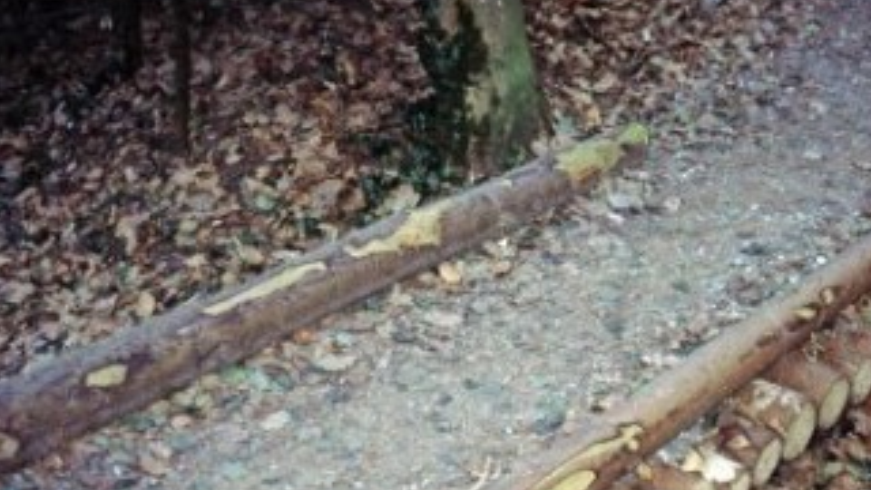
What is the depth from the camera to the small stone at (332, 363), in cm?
545.7
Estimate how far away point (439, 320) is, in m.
5.742
